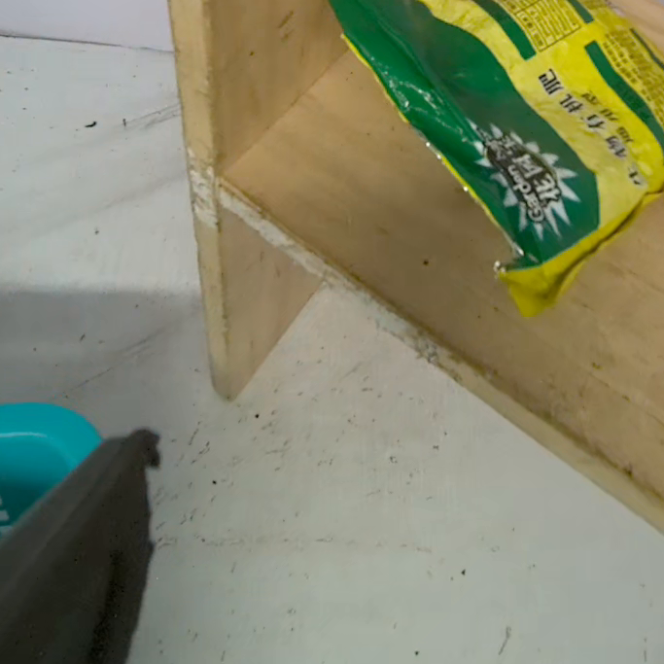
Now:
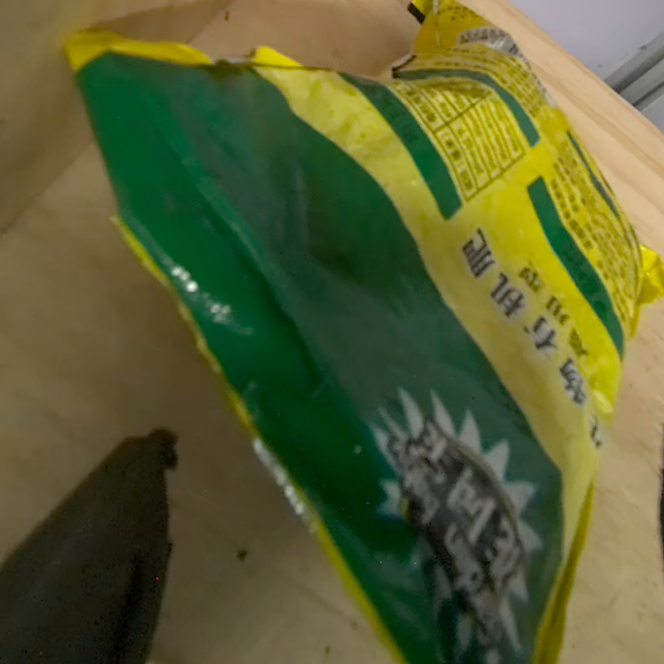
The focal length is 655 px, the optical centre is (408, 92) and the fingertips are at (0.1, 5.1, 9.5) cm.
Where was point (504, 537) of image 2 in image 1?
[547, 181]
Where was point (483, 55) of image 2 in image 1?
out of view
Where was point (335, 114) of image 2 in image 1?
[456, 12]
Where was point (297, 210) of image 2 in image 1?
[430, 41]
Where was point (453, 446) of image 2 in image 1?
[519, 146]
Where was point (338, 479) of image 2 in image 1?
[450, 140]
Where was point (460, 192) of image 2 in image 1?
[534, 46]
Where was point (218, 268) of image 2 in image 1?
[394, 61]
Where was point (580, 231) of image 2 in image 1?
[628, 74]
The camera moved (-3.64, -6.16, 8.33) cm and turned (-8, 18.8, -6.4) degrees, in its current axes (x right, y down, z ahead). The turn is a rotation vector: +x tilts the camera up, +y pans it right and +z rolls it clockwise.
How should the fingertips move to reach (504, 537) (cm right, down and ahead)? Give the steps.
In image 1: (547, 181)
Lens distortion: small
Corrected for the turn = (547, 181) rotated by (8, -18.8, 6.4) degrees = (324, 90)
Shift in y = 90 - 537 = -447 px
Pixels from centre = 90 - 92 = -2 px
Depth = (focal length * move down - pixels from centre * move ahead) / shift = (655 * (-6.16) - (-2) * 8.33) / (-447) = (-4034.8 - (-16.66)) / (-447) = -4018.14 / (-447) = 9.0 cm
Right of the camera: about 1.3 cm
Down from the camera: about 5.7 cm
From the fingertips = (right, down, depth) - fingertips = (1.3, 5.7, 9.0) - (0.1, 5.1, 9.5) = (1.2, 0.6, -0.5) cm
Between the fingers? yes
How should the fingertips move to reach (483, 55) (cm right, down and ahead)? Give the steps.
In image 1: out of view, so can't triangulate
Depth by eye: about 16.2 cm
Right of the camera = (x - centre x) * depth / focal length = (483 - 408) * 16.2 / 655 = 1.9 cm
Down from the camera = (y - centre y) * depth / focal length = (55 - 92) * 16.2 / 655 = -0.9 cm
From the fingertips = (right, down, depth) - fingertips = (1.9, -0.9, 16.2) - (0.1, 5.1, 9.5) = (1.8, -6.0, 6.7) cm
Between the fingers? no
